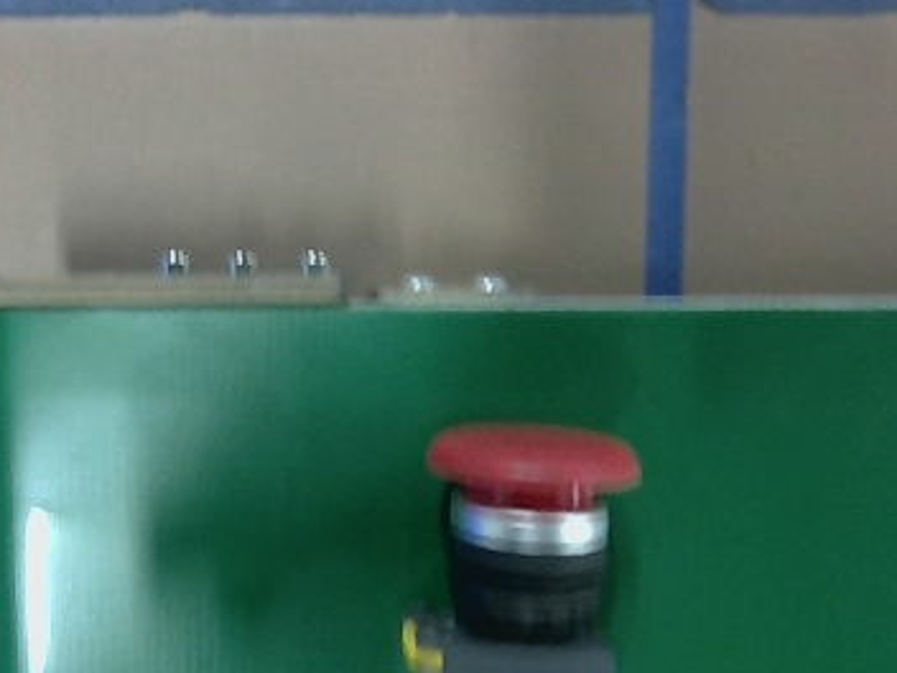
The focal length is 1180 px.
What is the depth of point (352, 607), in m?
0.251
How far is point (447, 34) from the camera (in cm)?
30.4
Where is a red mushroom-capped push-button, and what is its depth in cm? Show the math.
Location: (503, 465)
Edge pixels: (428, 461), (640, 473)
Apparent span = sqrt((640 - 428)**2 + (473 - 461)**2) = 212 px
Actual span ~ 4.3 cm
Distance = focal length * actual span / apparent span = 1180 * 4.3 / 212 = 23.9 cm
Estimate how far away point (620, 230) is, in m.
0.310
